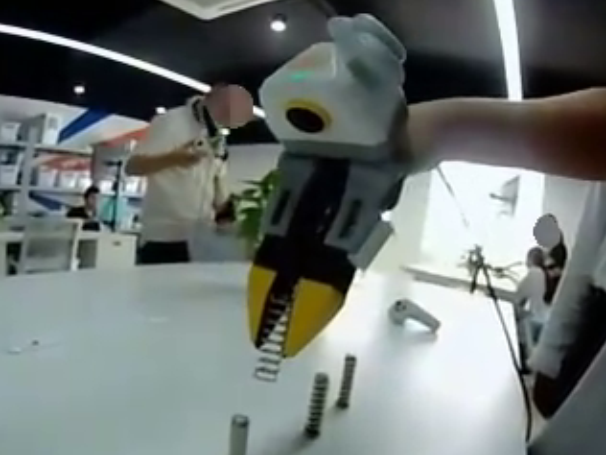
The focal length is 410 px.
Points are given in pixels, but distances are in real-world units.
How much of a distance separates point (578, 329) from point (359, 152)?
604 millimetres

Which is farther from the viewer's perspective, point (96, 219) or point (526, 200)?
point (526, 200)

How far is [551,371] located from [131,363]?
703 mm

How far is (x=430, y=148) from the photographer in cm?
26.9

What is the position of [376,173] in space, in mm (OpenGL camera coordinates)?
(43, 33, -238)

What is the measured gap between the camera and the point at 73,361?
414mm

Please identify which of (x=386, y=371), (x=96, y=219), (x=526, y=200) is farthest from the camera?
(x=526, y=200)

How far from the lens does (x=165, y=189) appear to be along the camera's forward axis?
5.184 feet

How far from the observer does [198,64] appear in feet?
15.299

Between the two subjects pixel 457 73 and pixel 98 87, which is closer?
pixel 457 73

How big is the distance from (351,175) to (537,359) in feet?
2.108

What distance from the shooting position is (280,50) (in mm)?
4326

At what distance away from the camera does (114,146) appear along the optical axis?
3935 millimetres

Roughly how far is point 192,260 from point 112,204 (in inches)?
113.98

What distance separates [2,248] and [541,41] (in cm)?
455.4

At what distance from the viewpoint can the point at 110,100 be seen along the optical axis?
5.110 metres

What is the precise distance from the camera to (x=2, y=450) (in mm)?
210

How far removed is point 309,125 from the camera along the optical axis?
0.744 ft

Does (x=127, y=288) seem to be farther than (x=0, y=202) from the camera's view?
No

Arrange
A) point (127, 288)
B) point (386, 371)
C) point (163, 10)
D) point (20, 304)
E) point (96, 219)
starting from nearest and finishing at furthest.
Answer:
point (386, 371)
point (20, 304)
point (127, 288)
point (163, 10)
point (96, 219)

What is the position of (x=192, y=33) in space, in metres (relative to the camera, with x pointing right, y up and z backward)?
(-1.147, 2.175, -3.934)

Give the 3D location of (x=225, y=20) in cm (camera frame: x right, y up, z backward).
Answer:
(-75.6, 216.7, -369.5)

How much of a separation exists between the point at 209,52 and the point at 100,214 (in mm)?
2202
